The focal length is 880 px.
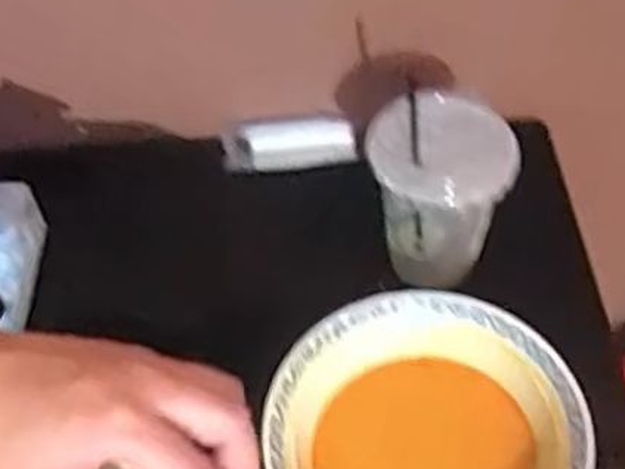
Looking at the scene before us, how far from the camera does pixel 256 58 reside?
0.692 metres

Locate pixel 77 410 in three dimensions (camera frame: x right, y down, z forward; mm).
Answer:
(-95, 72, 366)

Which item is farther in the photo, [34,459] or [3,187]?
[3,187]

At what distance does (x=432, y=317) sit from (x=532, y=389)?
7.8 cm

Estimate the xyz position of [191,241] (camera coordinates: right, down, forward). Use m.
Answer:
(-0.097, 0.007, 0.729)

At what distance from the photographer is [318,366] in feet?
1.927

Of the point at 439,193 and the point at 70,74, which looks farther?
the point at 70,74

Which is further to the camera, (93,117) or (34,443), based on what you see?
(93,117)

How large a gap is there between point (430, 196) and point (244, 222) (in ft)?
0.710

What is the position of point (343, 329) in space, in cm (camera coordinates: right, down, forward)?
(2.0, 6.0, 54.9)

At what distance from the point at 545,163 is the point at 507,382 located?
22.0 centimetres

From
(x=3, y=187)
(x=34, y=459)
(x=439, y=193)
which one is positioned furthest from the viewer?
(x=3, y=187)

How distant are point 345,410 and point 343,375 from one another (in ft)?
0.098

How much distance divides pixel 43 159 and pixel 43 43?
9.5 centimetres

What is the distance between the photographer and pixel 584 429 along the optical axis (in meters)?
0.489

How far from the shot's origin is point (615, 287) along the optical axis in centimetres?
104.9

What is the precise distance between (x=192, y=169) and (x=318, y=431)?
250 millimetres

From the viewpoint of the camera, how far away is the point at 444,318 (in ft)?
1.813

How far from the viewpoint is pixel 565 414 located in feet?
1.652

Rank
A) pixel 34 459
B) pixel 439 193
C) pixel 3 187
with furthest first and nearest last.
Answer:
1. pixel 3 187
2. pixel 439 193
3. pixel 34 459

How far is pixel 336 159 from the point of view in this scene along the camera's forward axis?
0.724 meters

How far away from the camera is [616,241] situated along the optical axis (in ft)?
3.301

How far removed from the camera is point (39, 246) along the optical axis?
26.50 inches
